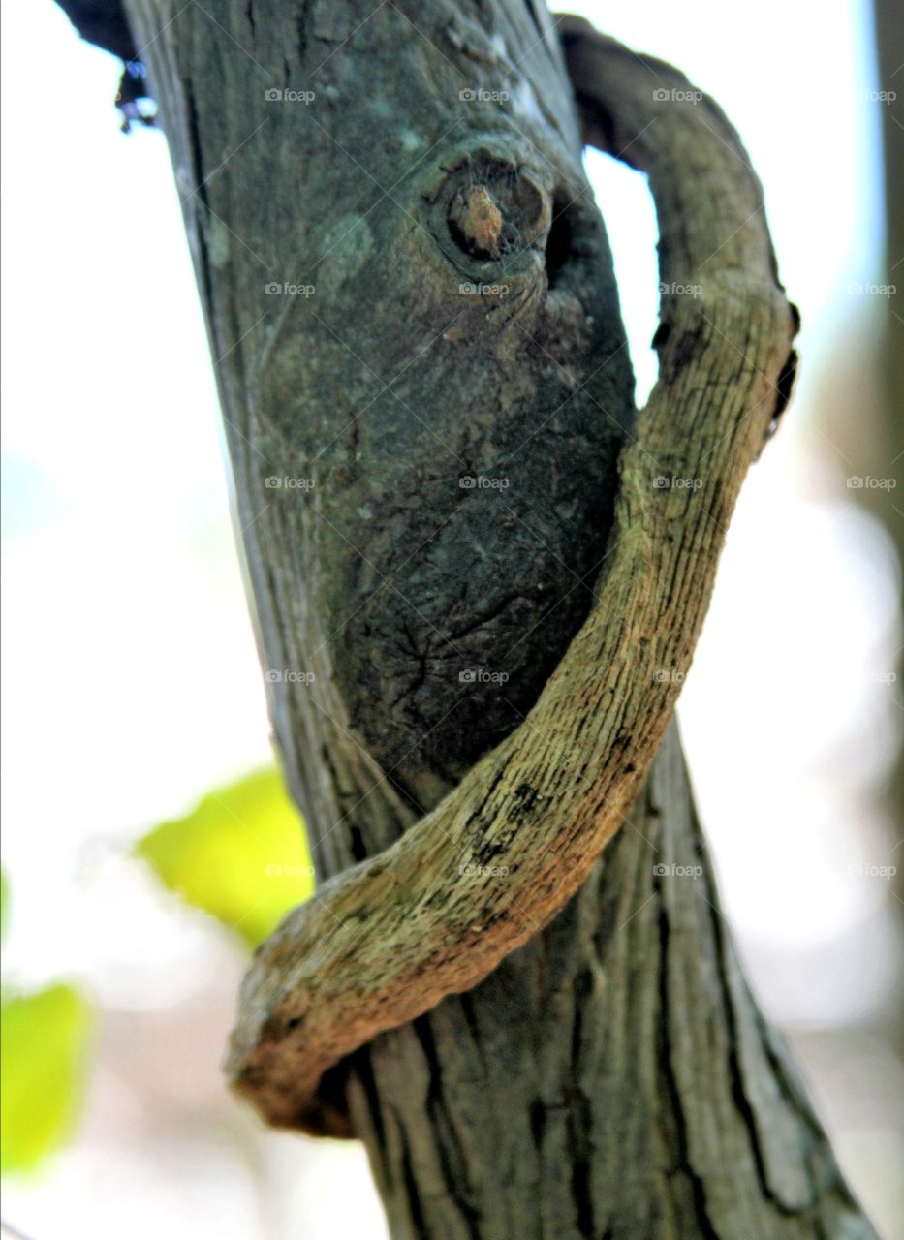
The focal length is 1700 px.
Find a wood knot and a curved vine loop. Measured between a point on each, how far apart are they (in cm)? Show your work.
Wood knot: pixel (497, 212), depth ≈ 31.9 cm
Curved vine loop: pixel (609, 660), depth ≈ 31.8 cm
Offset across the image ≈ 8.6 cm
Depth offset = 31.9 − 31.8 = 0.1 cm
Straight-line distance = √(offset across the image² + depth offset²) = √(8.6² + 0.1²) = 8.6 cm
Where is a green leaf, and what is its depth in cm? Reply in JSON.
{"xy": [237, 855], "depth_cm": 41.9}
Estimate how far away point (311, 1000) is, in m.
0.331
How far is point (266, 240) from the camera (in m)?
0.338
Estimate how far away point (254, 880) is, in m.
0.416
